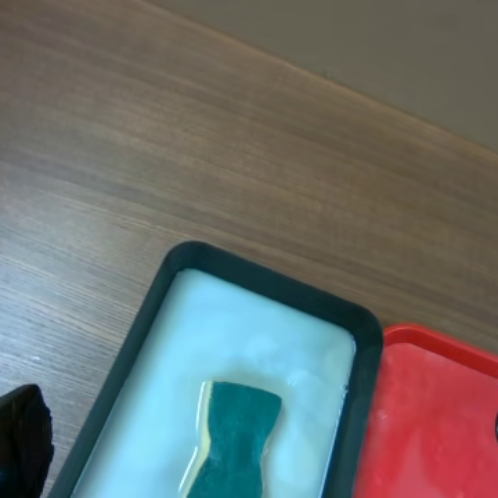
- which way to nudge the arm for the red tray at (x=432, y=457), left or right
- Right.
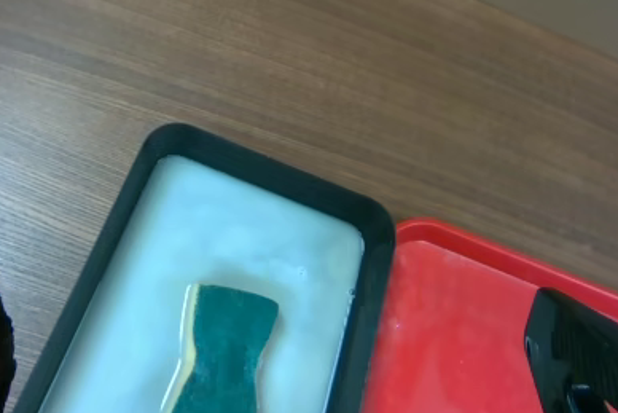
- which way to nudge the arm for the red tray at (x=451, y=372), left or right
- Right.
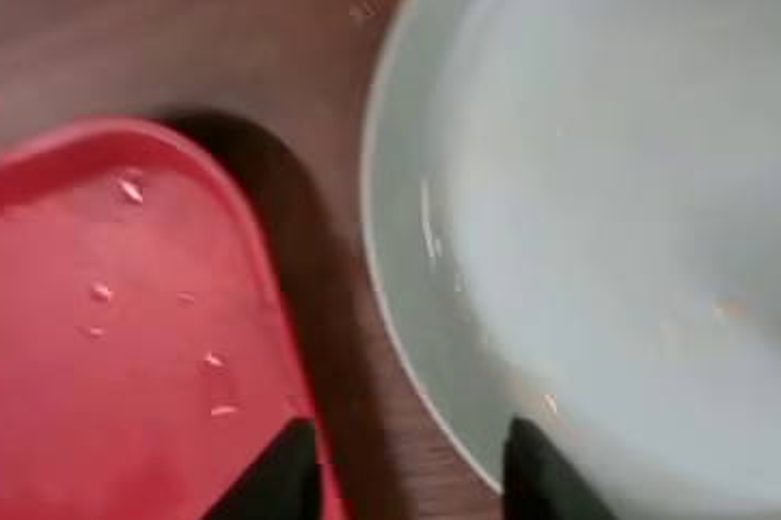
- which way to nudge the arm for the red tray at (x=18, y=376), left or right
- Left.
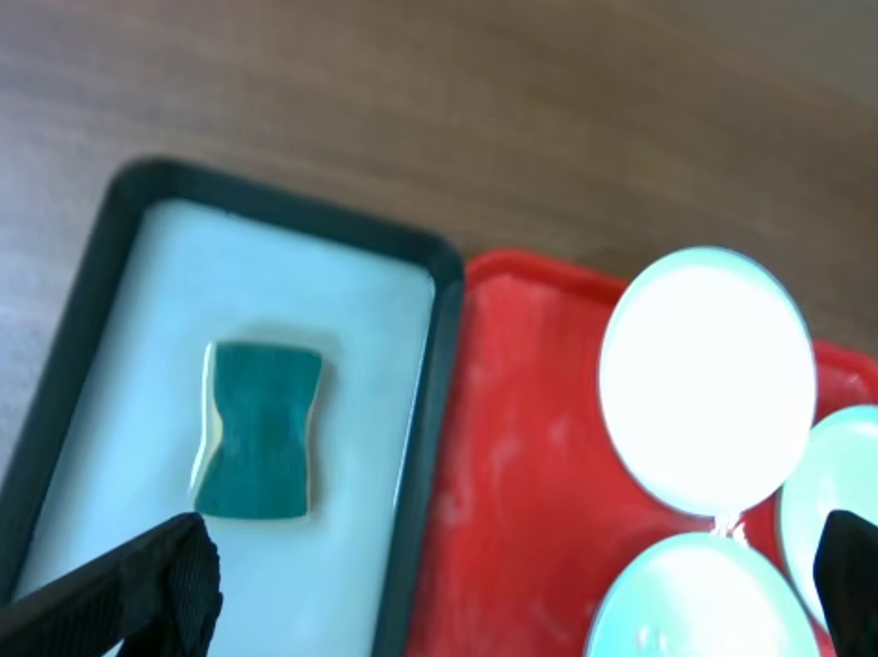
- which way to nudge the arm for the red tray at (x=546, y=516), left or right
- Right.
